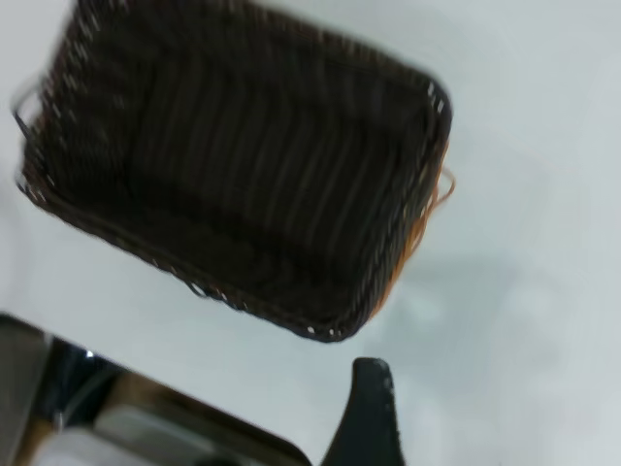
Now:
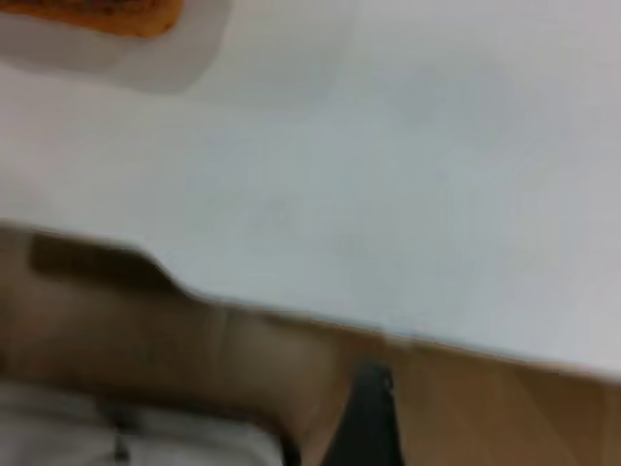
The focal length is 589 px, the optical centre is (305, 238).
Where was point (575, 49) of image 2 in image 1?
out of view
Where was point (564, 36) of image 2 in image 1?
out of view
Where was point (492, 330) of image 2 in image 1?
out of view
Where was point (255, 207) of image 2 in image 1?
hidden
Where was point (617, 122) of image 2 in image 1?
out of view
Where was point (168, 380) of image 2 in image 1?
out of view
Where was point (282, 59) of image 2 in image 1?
[428, 306]
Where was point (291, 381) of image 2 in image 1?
out of view
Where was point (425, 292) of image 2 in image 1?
out of view
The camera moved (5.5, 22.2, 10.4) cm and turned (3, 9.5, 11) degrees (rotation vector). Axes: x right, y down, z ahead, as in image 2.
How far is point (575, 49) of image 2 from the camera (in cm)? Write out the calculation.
Match in image 1: out of view, so can't triangulate
Depth by eye ~ 47.4 cm
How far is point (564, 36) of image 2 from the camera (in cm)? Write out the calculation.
Match in image 1: out of view, so can't triangulate
Depth by eye ~ 47.4 cm
